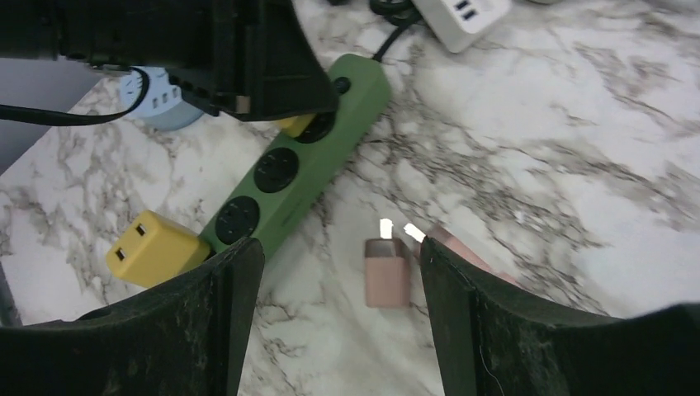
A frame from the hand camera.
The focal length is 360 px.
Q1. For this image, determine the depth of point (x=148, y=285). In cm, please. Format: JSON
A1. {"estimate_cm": 22}

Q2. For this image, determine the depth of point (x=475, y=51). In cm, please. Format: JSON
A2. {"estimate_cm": 31}

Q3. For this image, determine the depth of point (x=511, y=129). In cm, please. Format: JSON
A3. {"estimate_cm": 28}

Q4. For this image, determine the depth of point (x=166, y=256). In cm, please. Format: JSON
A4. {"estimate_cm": 22}

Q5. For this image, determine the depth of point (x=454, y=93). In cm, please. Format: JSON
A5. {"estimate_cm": 30}

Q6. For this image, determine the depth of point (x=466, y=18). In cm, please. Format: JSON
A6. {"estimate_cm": 28}

